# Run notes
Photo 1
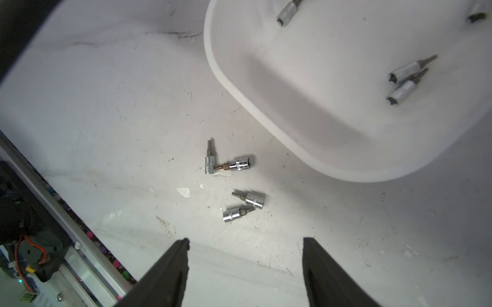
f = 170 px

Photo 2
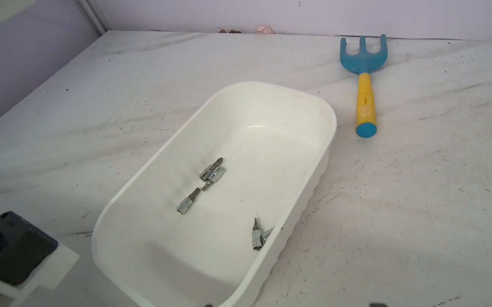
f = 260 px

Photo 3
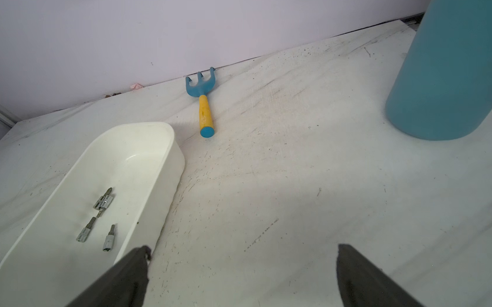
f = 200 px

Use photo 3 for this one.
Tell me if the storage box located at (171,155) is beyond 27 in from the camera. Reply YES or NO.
NO
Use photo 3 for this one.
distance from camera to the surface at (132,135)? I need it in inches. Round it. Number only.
13
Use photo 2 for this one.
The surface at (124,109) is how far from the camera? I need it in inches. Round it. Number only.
20
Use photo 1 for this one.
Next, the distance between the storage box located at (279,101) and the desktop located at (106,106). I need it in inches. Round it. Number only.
9
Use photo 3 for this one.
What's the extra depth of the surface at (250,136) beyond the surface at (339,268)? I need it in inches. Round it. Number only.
10
